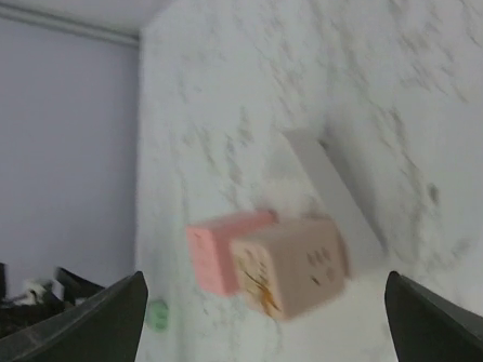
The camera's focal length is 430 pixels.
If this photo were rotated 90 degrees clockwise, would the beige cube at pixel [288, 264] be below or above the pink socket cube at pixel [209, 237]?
Below.

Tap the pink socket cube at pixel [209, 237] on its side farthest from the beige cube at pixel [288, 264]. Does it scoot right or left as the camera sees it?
Right.

